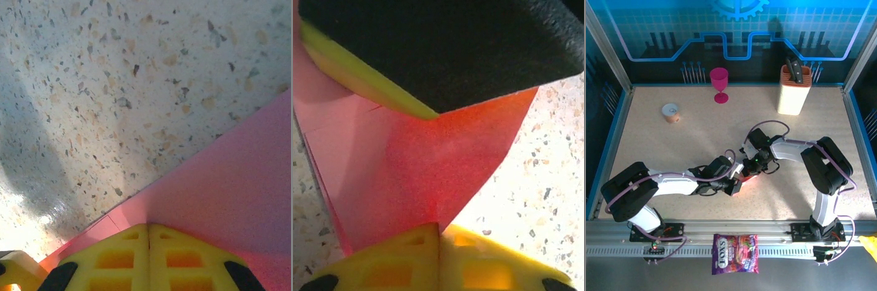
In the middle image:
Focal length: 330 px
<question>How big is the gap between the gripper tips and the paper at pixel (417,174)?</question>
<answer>My estimate: 0.8 inches.</answer>
